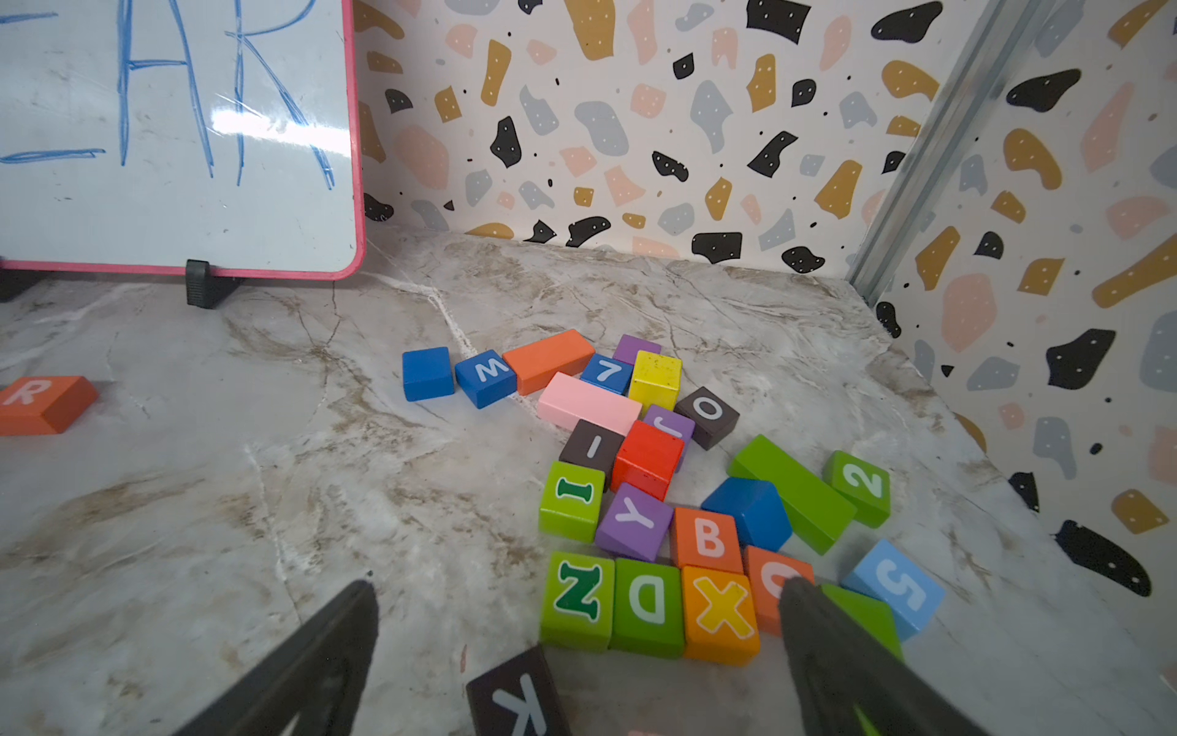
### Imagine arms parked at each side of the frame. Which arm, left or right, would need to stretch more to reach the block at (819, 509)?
left

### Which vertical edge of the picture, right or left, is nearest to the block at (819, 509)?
right

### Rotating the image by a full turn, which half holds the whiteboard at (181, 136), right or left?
left

